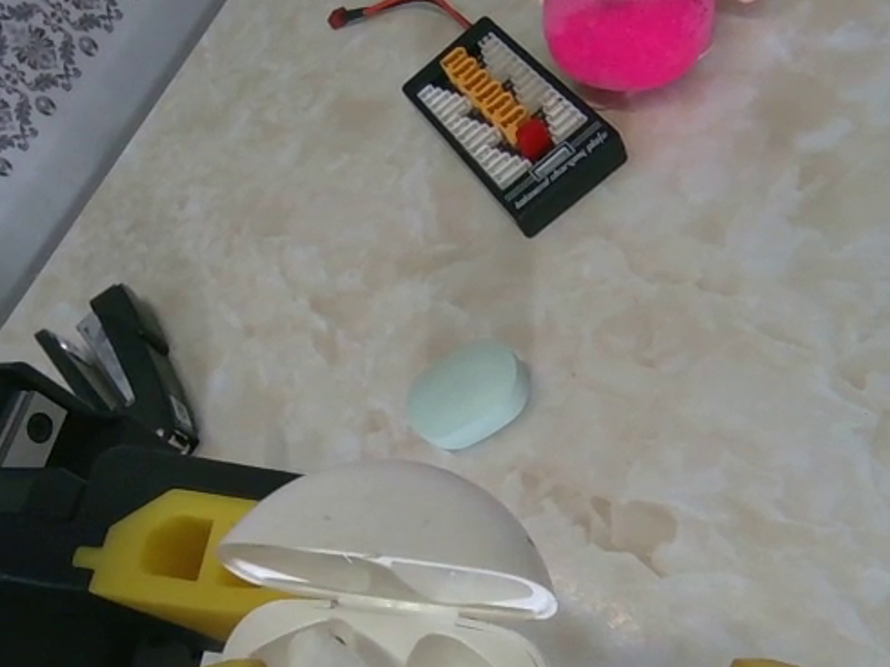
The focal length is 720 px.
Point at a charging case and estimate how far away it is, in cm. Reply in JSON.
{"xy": [395, 549], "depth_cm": 9.0}
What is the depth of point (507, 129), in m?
0.379
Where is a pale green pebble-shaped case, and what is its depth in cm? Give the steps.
Pixel: (476, 389)
Opposite edges: (416, 430), (518, 362)
Span in pixels = √((518 − 416)² + (430 − 362)²) = 123 px
Actual span ≈ 5.8 cm
Distance from the camera = focal length × actual span ÷ span in pixels = 720 × 5.8 ÷ 123 = 34.0 cm
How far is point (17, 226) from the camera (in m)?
0.581
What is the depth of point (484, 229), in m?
0.393
